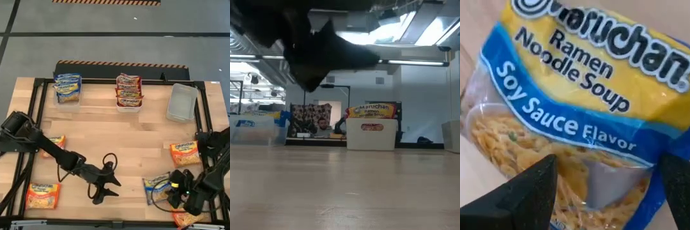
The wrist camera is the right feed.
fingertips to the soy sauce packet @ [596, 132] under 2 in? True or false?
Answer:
true
